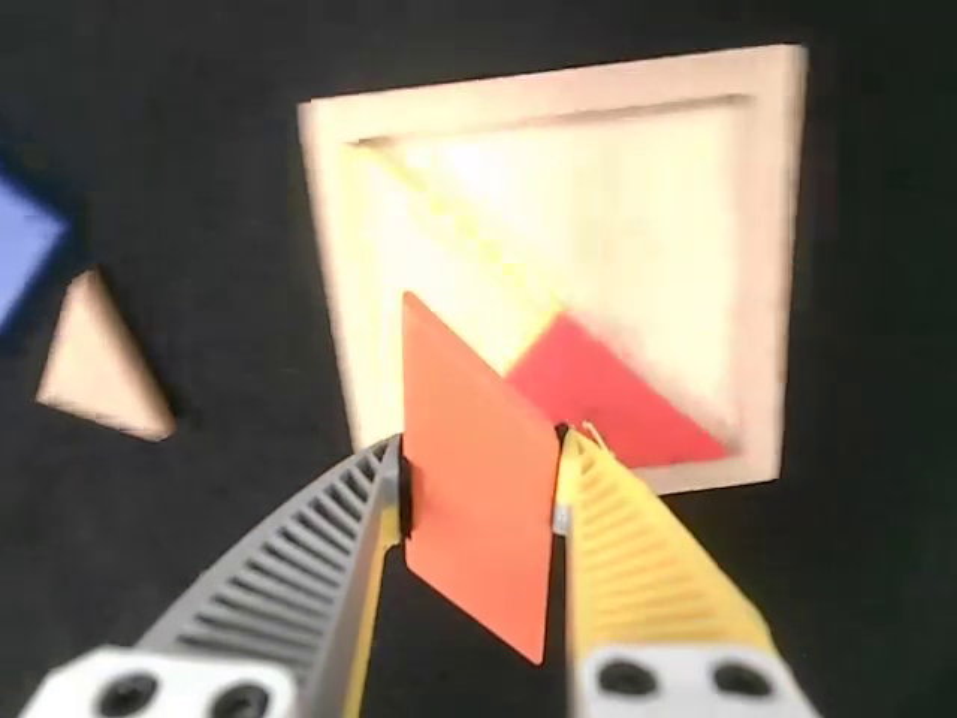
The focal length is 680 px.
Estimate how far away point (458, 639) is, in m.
0.221
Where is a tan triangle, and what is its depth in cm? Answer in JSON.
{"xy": [97, 374], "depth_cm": 18.9}
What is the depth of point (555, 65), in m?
0.169
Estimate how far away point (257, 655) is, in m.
0.078
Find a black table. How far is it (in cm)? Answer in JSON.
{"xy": [180, 89], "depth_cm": 16.9}
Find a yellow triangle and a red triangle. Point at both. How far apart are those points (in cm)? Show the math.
Yellow triangle: at (434, 255), depth ≈ 18.0 cm
Red triangle: at (613, 397), depth ≈ 19.3 cm
Offset across the image ≈ 6.3 cm
Depth offset = 19.3 − 18.0 = 1.3 cm
Distance = √(offset across the image² + depth offset²) = √(6.3² + 1.3²) = 6.4 cm
